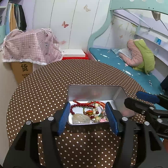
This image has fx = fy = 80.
In this image, the depth of the polka-dot counter at pixel x=62, y=77 is roughly 30 cm.
In this image, the depth of the spot at x=63, y=28 is roughly 115 cm.
In this image, the depth of the pale stone pendant at pixel x=81, y=118 is roughly 19 cm.
In this image, the depth of the spot at x=67, y=135 is roughly 15 cm.
In this image, the depth of the metal tin at pixel x=94, y=93 is roughly 21 cm.
